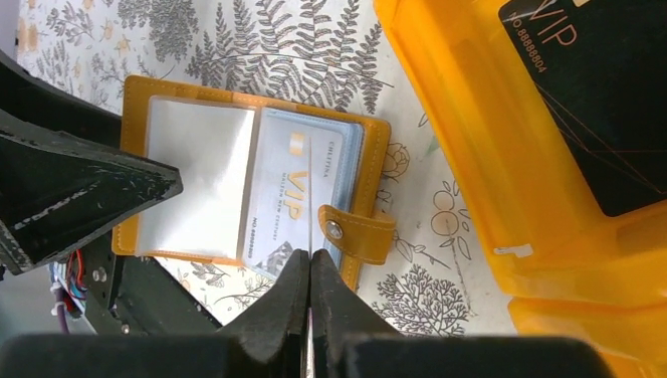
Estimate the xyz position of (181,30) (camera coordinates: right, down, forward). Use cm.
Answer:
(-10.6, -11.0, 30.0)

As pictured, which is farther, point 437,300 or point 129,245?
point 129,245

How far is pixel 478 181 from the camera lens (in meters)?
0.15

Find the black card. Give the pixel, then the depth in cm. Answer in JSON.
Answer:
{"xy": [648, 70], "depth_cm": 14.2}

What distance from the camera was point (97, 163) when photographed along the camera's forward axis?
0.20 m

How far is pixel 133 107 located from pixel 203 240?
0.272 feet

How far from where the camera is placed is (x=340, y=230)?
195 mm

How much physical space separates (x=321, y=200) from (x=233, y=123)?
0.07 m

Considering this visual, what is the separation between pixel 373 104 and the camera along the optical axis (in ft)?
0.70

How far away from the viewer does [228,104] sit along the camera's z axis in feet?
0.77

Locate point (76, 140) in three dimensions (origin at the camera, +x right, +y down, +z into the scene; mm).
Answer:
(-119, -23, 195)

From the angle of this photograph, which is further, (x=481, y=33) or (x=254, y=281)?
(x=254, y=281)

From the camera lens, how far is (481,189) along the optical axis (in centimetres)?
14.7

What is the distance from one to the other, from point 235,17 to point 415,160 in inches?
5.87

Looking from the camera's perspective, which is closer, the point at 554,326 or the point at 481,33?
the point at 554,326

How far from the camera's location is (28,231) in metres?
0.19

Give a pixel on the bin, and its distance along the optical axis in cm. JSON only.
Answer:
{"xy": [446, 111], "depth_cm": 15.3}

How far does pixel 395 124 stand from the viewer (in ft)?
0.68

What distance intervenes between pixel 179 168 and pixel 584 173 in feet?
0.63
